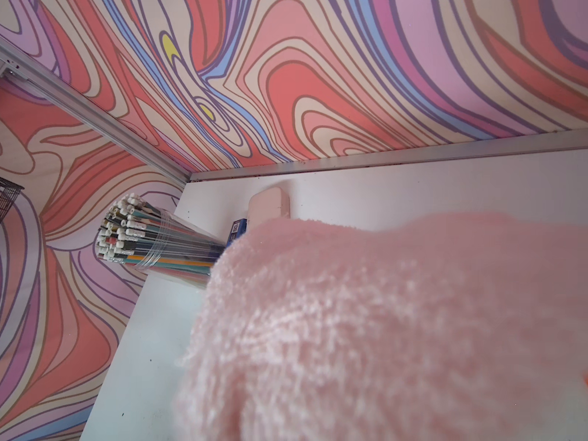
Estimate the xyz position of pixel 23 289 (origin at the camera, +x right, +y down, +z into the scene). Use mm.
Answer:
(-512, 121, 441)

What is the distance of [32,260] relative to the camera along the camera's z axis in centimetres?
44.9

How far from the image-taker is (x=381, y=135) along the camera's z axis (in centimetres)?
36.1

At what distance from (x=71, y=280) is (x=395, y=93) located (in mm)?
673

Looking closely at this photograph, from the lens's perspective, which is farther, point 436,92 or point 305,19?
point 436,92

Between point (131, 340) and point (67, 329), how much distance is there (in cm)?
13.8

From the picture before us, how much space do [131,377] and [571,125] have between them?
0.727 metres

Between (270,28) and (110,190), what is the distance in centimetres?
49.4

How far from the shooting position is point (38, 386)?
0.466 meters

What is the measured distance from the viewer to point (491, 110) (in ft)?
0.923

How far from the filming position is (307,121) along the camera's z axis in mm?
377

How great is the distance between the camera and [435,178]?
303mm

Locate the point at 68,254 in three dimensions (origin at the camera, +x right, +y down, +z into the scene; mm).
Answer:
(-471, 67, 491)

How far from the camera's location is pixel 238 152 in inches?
20.53

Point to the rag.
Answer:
(400,325)

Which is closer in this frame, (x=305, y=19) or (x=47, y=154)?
(x=305, y=19)

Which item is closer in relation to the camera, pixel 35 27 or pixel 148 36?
pixel 148 36

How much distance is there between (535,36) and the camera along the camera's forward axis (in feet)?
0.706
